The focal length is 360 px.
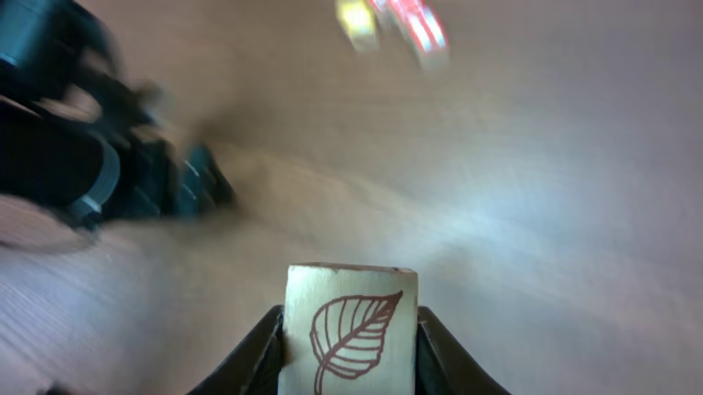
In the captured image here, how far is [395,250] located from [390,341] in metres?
0.284

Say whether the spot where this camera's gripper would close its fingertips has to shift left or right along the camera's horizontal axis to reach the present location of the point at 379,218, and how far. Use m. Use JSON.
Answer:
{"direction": "right", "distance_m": 0.033}

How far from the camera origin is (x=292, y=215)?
1.313 feet

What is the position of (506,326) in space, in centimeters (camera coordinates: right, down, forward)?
(14.4, 11.8, 32.1)

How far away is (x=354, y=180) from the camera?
387 mm

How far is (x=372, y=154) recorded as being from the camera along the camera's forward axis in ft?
1.264

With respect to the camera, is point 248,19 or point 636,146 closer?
point 636,146

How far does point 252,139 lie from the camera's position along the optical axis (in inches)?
17.02

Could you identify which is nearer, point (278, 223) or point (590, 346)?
point (590, 346)

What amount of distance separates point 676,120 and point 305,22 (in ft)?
1.290

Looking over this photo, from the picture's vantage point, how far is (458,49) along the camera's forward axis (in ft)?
1.240

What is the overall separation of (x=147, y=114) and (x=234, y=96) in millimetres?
147

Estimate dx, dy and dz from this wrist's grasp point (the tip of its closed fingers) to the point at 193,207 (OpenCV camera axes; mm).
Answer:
(-129, -25, 201)

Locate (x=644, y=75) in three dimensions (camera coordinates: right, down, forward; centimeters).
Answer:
(27.1, -11.1, 32.4)

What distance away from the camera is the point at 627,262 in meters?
0.303

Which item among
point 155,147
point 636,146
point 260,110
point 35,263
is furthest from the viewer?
point 35,263

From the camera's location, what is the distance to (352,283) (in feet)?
0.272

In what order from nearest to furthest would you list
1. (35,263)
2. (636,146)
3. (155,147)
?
(155,147) → (636,146) → (35,263)

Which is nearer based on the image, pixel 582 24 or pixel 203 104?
pixel 582 24

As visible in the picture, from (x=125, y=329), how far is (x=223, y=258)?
162mm

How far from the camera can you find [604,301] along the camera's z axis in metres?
0.303

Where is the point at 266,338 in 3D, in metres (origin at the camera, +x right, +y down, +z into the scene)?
(-0.017, 0.029, 0.073)

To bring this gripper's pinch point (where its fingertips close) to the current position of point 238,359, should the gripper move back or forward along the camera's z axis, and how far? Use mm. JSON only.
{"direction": "back", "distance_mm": 30}

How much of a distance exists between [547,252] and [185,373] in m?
0.408

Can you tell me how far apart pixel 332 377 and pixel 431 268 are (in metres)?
0.283

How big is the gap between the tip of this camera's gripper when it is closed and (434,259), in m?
0.269

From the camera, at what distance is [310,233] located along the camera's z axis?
39.0 cm
